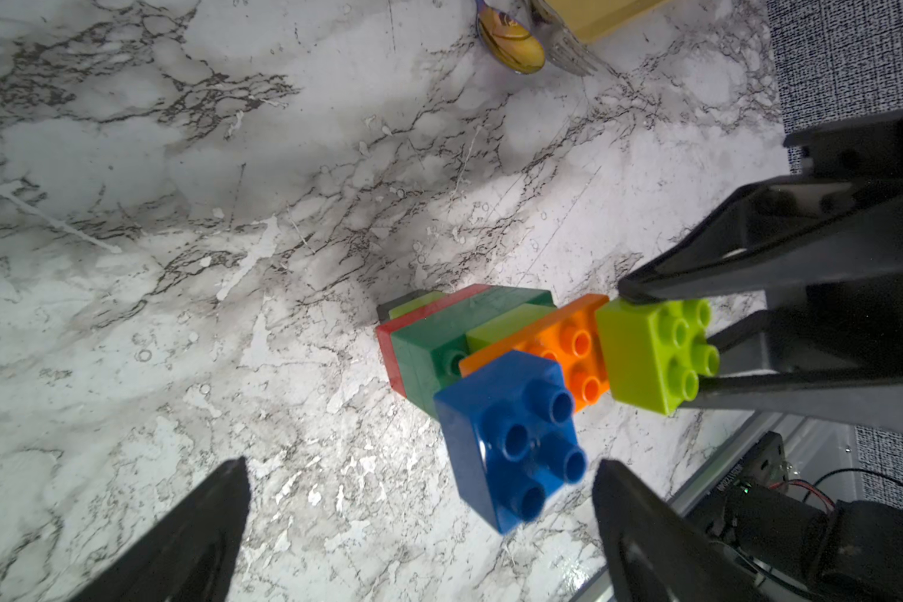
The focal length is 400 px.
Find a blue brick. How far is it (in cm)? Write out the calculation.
Pixel: (506, 408)
Edge pixels: (450, 458), (573, 424)
Apparent size = √((573 - 450)² + (458 - 424)²) = 128 px
True size ≈ 3.1 cm
Distance from the camera = focal length · true size / apparent size = 400 · 3.1 / 128 = 9.7 cm
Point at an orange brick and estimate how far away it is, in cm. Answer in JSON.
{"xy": [562, 338], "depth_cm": 12.7}
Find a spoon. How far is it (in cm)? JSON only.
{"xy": [518, 50], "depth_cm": 25.7}
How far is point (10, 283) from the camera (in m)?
0.16
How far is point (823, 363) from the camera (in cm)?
13.1
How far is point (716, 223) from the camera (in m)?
0.15
